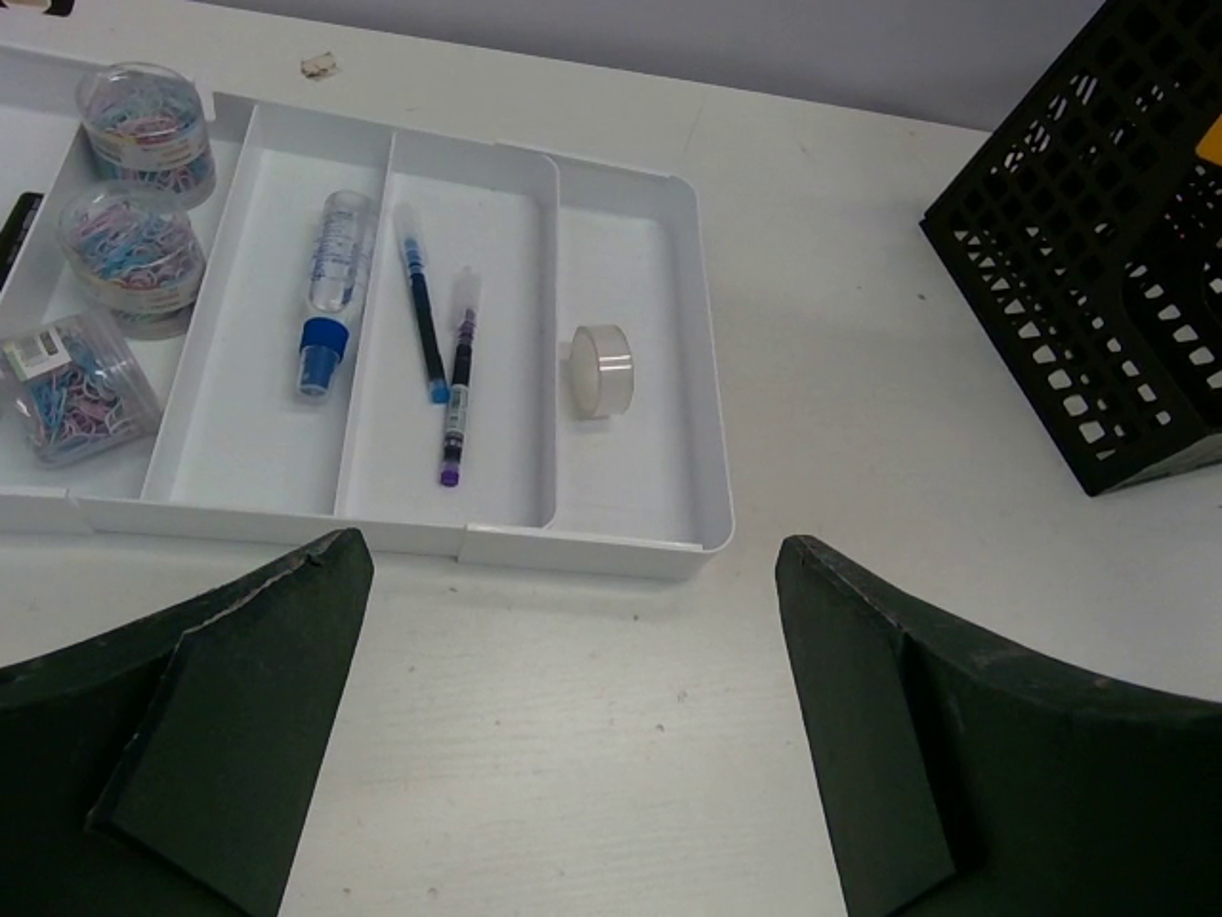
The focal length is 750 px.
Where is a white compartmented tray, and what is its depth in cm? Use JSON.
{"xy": [575, 243], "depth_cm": 49.8}
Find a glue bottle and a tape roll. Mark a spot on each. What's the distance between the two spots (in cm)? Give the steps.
Glue bottle: pixel (340, 262), depth ≈ 40.4 cm
Tape roll: pixel (600, 358), depth ≈ 40.2 cm
Offset across the image ≈ 15.0 cm
Depth offset = 40.4 - 40.2 = 0.2 cm
Distance = √(offset across the image² + depth offset²) = √(15.0² + 0.2²) = 15.0 cm
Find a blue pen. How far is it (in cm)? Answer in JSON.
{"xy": [405, 214], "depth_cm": 46.7}
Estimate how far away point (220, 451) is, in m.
0.368
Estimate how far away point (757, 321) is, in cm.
51.2
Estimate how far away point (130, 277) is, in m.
0.355
